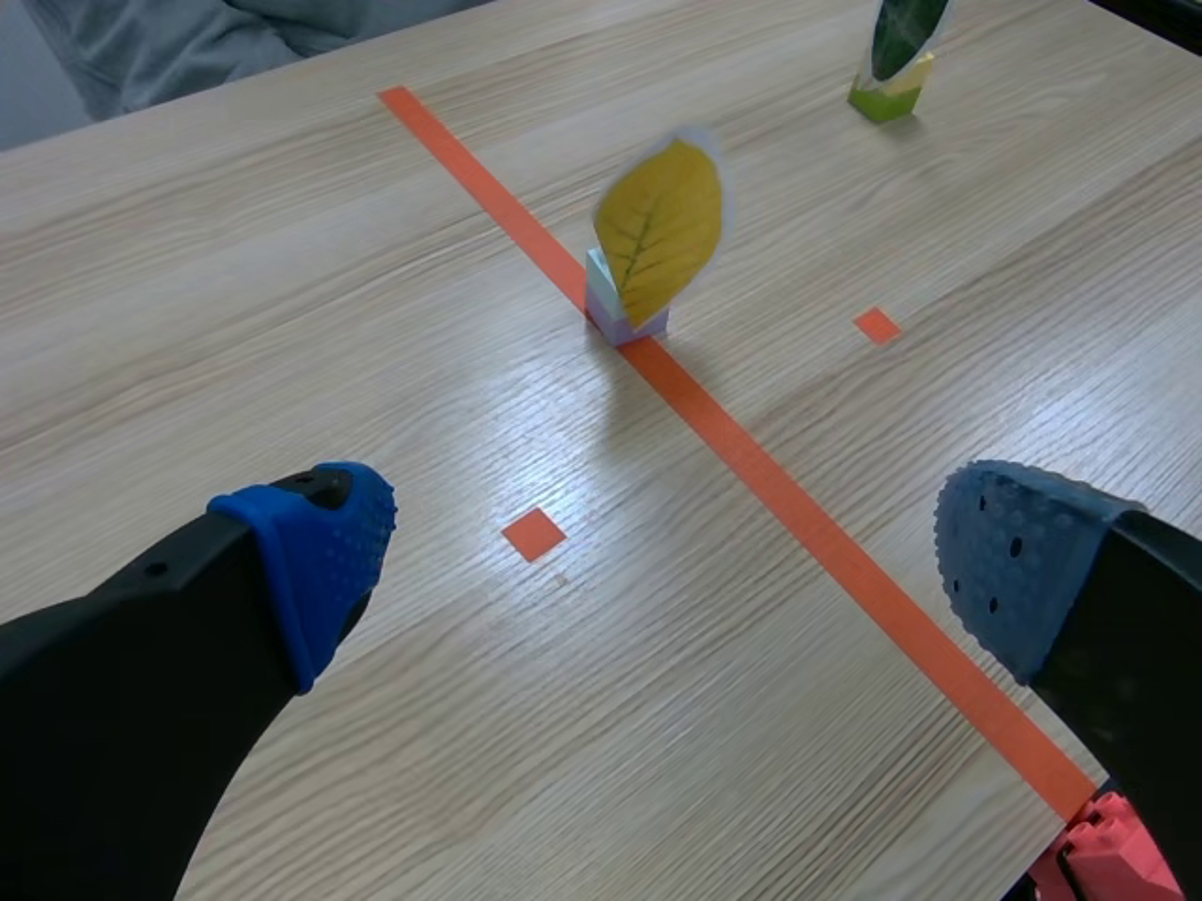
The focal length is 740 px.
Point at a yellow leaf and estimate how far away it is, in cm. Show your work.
Position in the image: (658, 224)
Edge pixels: (611, 267), (721, 179)
Size in pixels = sqrt((721 - 611)^2 + (267 - 179)^2) = 141 px
True size ≈ 6.0 cm
Distance = focal length * true size / size in pixels = 740 * 6.0 / 141 = 31.5 cm
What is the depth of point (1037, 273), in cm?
41.6
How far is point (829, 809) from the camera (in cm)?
26.6
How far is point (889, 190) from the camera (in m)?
0.447
